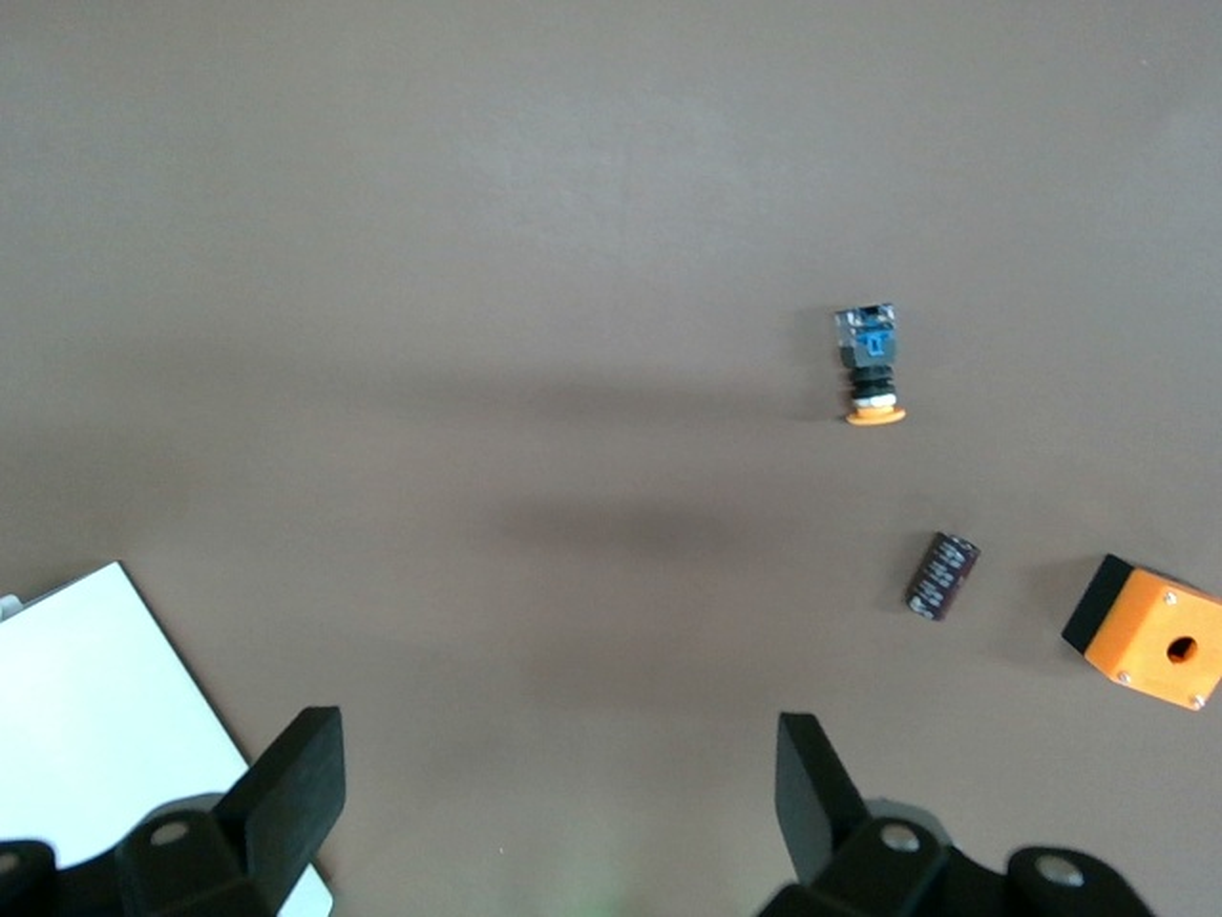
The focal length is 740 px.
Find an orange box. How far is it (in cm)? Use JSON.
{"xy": [1146, 637], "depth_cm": 51.1}
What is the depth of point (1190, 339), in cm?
52.0
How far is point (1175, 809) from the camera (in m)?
0.621
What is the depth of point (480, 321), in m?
0.527
